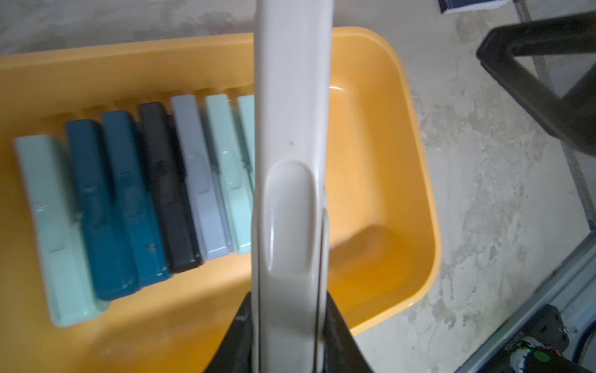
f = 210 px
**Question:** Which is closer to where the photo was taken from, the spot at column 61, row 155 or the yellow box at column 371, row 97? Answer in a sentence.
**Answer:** The nearer to the camera, of the spot at column 61, row 155 and the yellow box at column 371, row 97, is the spot at column 61, row 155.

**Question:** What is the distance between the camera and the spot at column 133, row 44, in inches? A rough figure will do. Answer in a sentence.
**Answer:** The distance from the camera to the spot at column 133, row 44 is 6 inches.

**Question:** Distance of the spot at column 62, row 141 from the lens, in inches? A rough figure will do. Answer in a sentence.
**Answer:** The spot at column 62, row 141 is at a depth of 7 inches.

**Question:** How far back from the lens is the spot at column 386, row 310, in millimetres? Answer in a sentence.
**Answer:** The estimated depth of the spot at column 386, row 310 from the camera is 187 millimetres.

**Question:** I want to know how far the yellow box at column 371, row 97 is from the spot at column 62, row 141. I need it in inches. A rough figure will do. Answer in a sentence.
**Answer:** distance from the yellow box at column 371, row 97 to the spot at column 62, row 141 is roughly 12 inches

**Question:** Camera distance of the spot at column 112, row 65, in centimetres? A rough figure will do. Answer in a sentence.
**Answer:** The distance from the camera to the spot at column 112, row 65 is 14 centimetres.

